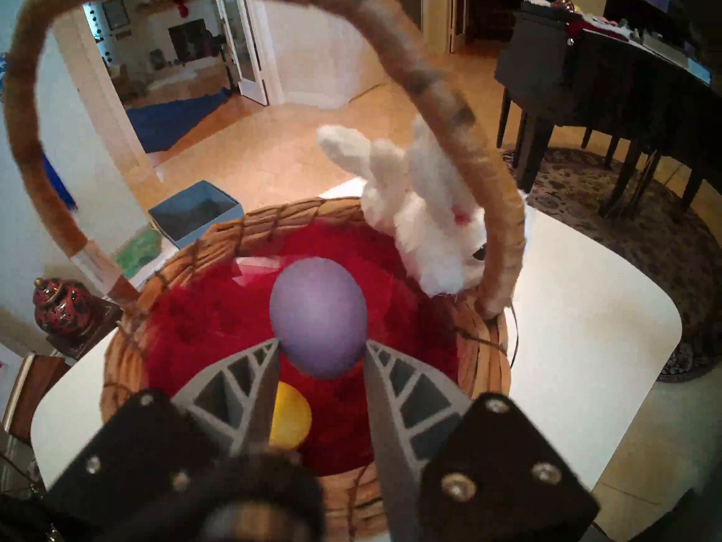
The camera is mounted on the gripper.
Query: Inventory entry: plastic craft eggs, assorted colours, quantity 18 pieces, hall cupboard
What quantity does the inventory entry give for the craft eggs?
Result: 18 pieces
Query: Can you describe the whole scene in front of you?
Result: My gripper is at a purple egg above a basket lined with red material, with a yellow egg lower down and a fluffy white bunny at the basket's far side. The basket is on a white table, with a small blue-grey box just beyond it. Behind that is a room with a tan tiled floor, a black piano and a dark patterned rug.
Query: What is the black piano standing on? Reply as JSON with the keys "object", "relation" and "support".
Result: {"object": "black piano", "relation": "on", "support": "dark patterned round rug"}
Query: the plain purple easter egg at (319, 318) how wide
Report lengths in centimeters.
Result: 4.1
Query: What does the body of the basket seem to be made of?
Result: Woven wicker or twigs
